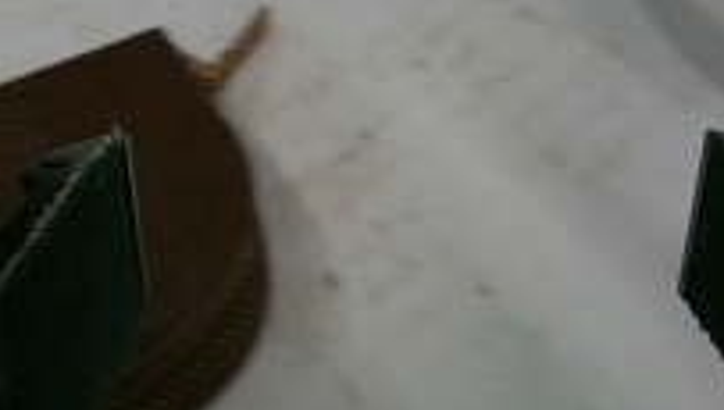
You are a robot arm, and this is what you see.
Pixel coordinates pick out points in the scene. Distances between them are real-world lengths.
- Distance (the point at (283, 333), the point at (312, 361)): 0.9cm
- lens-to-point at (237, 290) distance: 13.5cm
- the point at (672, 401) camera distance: 13.6cm
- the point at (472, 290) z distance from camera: 15.3cm
